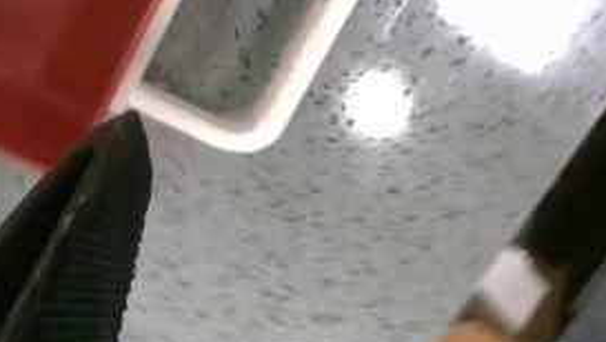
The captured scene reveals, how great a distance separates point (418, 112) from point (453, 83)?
0.058ft

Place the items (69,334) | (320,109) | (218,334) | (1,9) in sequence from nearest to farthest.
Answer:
(69,334)
(1,9)
(320,109)
(218,334)

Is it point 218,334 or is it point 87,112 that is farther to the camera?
point 218,334

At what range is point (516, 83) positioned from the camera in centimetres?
27.9

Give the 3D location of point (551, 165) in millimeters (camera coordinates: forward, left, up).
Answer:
(292, -105, 2)

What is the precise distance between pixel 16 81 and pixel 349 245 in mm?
139

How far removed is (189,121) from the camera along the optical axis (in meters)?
0.237

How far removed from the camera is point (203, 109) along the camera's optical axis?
0.812 feet

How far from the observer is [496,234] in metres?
0.300

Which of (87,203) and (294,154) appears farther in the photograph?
(294,154)

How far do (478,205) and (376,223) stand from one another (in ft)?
0.143

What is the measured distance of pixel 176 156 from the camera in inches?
10.80

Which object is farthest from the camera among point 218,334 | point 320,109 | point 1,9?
point 218,334

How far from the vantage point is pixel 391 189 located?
28.8cm

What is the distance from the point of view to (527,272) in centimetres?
41.3

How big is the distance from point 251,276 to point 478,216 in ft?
0.318

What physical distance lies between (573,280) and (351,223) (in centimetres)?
17.0

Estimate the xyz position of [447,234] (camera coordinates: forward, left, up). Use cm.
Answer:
(29.8, -6.1, -2.6)

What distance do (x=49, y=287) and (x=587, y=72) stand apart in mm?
248

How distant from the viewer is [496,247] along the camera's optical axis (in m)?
0.303

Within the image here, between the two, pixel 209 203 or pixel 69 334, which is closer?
pixel 69 334

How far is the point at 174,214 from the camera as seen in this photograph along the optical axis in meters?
0.282

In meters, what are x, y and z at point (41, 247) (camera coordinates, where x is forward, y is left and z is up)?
(0.092, 0.032, -0.009)
